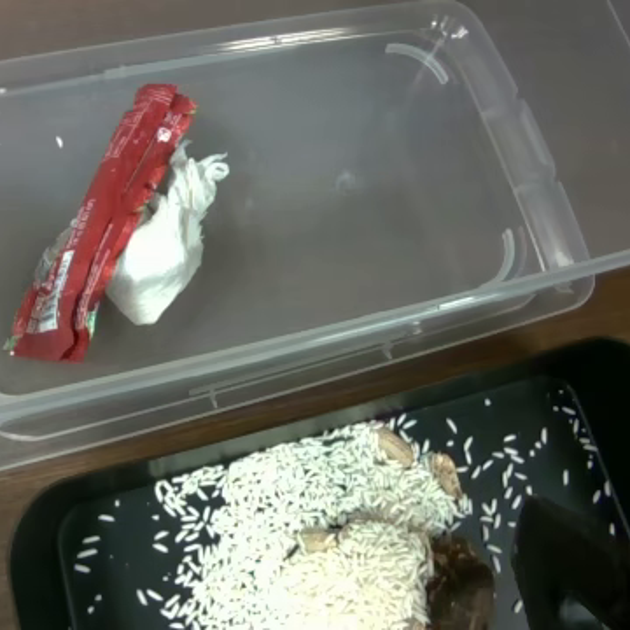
The off-center distance of the red wrapper at [53, 326] from the gripper centerline is 7.0 cm left.
In the gripper's forward direction, the gap from the tips to the red wrapper at [53, 326] measures 11.7 cm.
